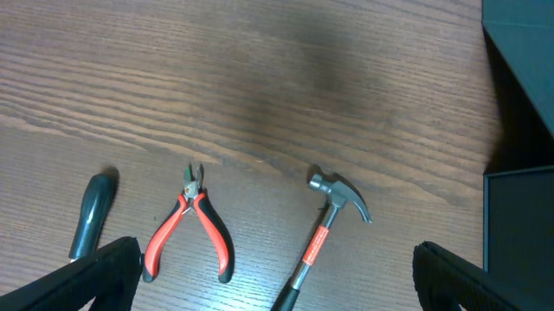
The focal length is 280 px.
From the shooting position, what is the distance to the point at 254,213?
0.27 metres

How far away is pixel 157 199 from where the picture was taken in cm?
26.7

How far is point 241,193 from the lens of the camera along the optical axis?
26.9 centimetres

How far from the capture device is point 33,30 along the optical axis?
0.960ft

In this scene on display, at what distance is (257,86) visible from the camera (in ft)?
0.94

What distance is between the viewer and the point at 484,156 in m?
0.28

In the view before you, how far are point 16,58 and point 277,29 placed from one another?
0.27 meters

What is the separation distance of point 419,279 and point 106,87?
1.029 feet

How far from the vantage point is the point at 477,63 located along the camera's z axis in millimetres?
292

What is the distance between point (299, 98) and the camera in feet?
0.93

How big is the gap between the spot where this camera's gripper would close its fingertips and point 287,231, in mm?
173

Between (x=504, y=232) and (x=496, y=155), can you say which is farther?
(x=496, y=155)

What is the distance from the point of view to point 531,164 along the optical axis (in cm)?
27.6

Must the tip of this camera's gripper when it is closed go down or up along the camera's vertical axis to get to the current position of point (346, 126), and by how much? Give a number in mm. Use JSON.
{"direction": "up", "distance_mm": 63}

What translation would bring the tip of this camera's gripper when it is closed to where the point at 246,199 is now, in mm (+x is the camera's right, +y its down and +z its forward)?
(-31, 8, 173)

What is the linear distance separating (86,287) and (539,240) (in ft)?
0.90

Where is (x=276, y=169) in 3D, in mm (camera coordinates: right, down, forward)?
(-3, 13, 273)

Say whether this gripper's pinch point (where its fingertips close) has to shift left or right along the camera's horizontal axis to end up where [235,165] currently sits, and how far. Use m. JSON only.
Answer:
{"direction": "left", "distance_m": 0.041}

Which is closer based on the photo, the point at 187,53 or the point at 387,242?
the point at 387,242

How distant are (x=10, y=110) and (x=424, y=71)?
422 millimetres

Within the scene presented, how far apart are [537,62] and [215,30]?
315mm

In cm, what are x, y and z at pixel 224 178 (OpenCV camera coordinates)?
(-5.3, 2.2, 27.1)

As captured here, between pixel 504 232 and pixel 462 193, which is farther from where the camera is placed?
pixel 462 193

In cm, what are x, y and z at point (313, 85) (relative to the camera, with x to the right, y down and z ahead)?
(3.5, -7.1, 28.6)

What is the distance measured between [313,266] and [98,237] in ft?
0.66
